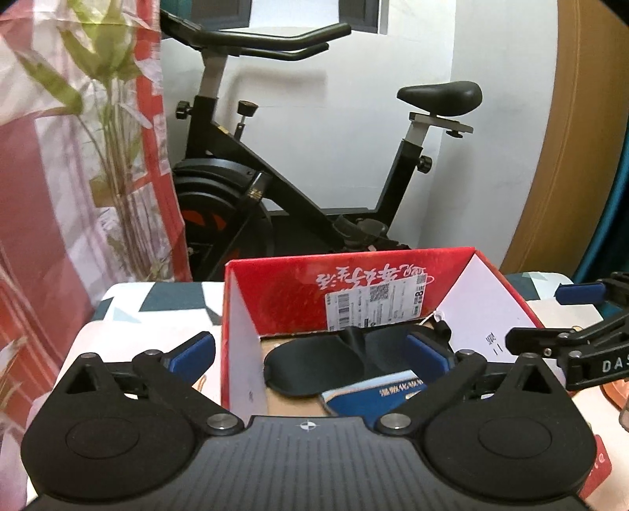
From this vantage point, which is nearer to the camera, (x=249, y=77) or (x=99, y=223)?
(x=99, y=223)

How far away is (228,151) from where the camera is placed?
2.381 ft

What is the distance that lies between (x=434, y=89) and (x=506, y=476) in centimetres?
81.1

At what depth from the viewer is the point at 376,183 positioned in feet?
3.532

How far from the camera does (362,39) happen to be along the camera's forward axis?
76.3 centimetres

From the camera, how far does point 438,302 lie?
368mm

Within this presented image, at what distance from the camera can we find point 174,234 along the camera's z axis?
66.3 centimetres

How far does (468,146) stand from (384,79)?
0.368m

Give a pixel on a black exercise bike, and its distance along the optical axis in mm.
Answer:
(276,178), 786 mm

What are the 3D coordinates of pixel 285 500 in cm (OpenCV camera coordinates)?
(-0.4, 3.9, 3.7)

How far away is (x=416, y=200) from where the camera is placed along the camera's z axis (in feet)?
3.762

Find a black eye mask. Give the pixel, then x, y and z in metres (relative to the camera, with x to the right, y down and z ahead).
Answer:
(315, 362), at (0.007, 0.110, 0.318)

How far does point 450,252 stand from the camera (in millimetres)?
323

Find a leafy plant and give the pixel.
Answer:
(106, 98)

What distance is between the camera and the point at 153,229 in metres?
0.562

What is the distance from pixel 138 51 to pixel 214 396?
1.959 feet

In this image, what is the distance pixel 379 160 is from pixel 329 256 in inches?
33.58

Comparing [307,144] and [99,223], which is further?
[307,144]

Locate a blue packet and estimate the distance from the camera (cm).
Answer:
[374, 397], 25.2 cm

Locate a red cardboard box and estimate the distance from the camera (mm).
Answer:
(283,291), 312 mm

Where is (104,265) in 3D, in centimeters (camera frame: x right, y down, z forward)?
(-34.1, 0.2, 40.3)

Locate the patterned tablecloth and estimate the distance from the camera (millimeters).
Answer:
(157, 303), 404 millimeters
